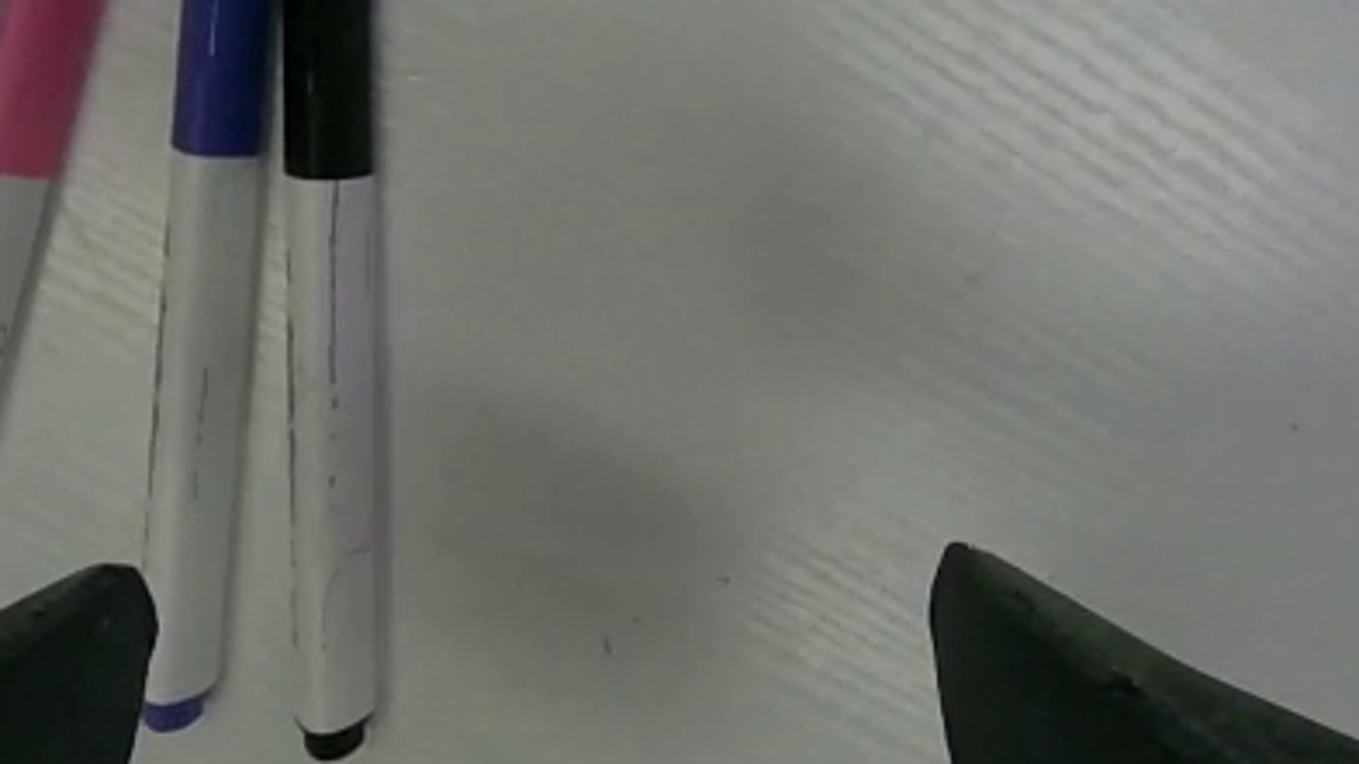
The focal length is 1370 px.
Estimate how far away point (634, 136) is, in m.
0.20
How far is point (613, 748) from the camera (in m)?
0.23
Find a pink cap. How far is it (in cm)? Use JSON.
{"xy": [36, 70], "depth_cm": 19.2}
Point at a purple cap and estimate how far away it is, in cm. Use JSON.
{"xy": [219, 108], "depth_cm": 19.0}
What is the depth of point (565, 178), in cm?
20.0
